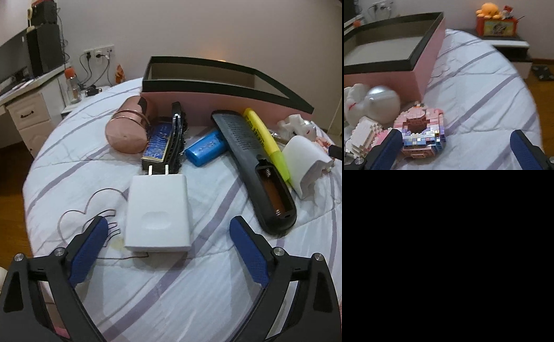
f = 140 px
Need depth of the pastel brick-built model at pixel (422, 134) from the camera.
Roughly 11.3 cm from the viewpoint.
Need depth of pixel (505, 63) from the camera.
Roughly 22.4 cm from the viewpoint.
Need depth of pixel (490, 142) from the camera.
Roughly 12.2 cm from the viewpoint.
